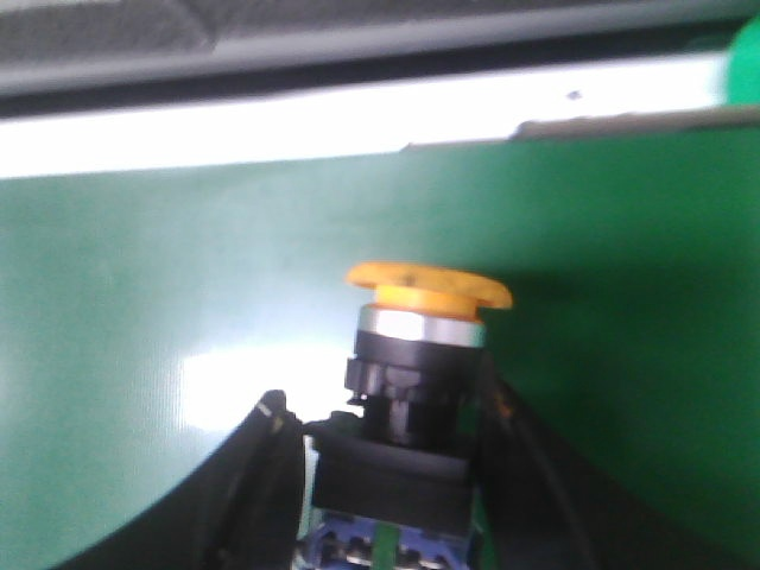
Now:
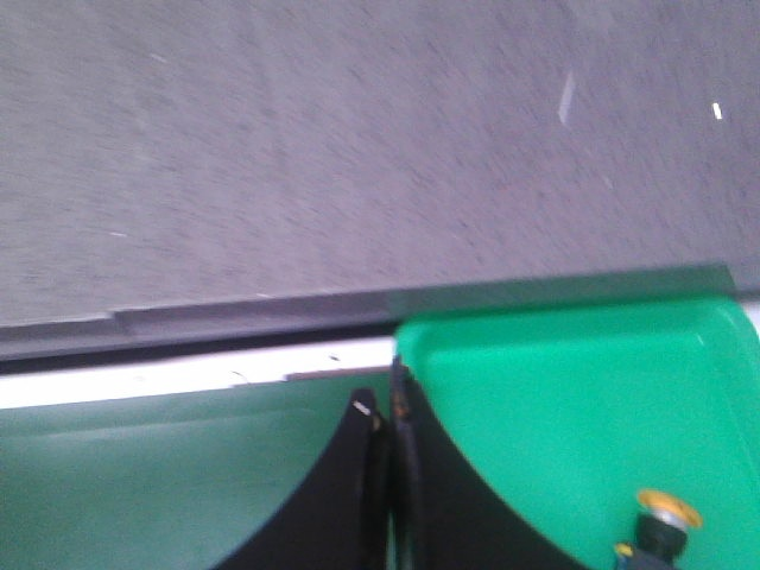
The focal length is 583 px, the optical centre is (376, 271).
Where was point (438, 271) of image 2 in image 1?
out of view
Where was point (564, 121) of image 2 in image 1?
out of view
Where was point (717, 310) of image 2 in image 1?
out of view
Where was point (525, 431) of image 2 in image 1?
out of view
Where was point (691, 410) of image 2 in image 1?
out of view
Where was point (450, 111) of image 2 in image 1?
out of view
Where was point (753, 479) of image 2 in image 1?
out of view
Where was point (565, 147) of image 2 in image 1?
out of view
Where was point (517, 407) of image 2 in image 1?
out of view
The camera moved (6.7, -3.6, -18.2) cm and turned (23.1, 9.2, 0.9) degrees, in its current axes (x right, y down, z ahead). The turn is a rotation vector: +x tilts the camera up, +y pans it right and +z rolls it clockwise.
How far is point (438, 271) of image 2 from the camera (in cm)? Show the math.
In image 1: out of view, so can't triangulate
Depth: about 37.8 cm
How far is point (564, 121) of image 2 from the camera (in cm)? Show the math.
In image 1: out of view, so can't triangulate
Depth: about 44.6 cm
